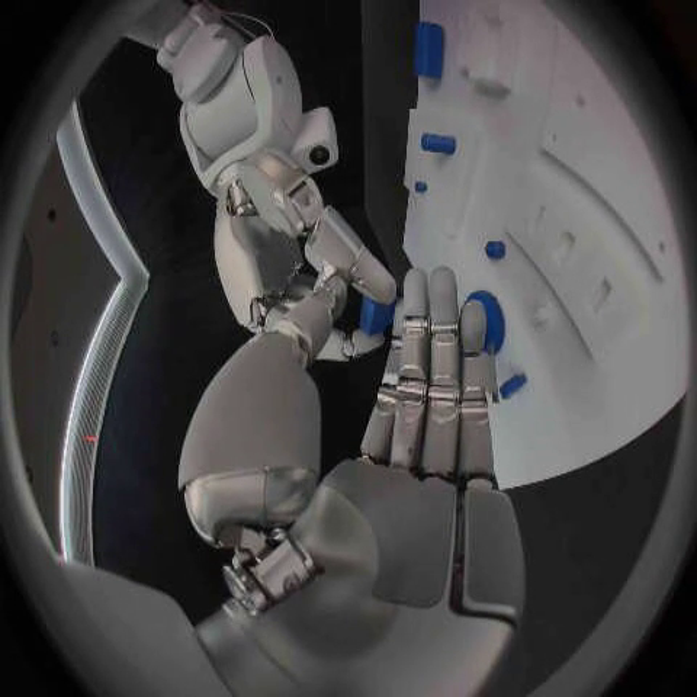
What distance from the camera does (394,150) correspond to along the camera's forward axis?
0.322 meters

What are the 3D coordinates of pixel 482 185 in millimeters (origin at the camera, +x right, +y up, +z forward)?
(124, 126, 143)

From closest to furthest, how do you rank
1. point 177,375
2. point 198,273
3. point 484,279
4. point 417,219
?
1. point 484,279
2. point 417,219
3. point 177,375
4. point 198,273

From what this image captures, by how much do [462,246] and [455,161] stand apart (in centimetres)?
7.8

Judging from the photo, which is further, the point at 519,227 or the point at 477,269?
the point at 477,269

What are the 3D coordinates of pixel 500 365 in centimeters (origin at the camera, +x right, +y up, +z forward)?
(15.3, -1.4, 17.6)

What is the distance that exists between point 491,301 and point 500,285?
1.6 cm

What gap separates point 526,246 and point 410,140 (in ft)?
0.719

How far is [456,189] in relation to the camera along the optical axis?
0.175 m

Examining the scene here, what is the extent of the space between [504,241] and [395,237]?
1.076 feet

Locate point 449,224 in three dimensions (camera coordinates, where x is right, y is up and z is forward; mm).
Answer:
(116, 121, 209)

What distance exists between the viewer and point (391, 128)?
1.005 feet

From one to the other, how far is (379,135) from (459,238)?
348mm

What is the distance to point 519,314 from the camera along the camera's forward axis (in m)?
0.142

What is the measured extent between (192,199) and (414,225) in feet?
4.963

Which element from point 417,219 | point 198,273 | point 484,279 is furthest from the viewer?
point 198,273

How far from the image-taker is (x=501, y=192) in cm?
12.5

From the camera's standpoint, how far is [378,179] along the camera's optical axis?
1.502 feet

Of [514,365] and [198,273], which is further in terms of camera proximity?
[198,273]

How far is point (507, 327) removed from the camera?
0.525 feet

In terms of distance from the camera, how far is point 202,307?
0.935 m

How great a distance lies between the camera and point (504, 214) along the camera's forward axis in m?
0.129
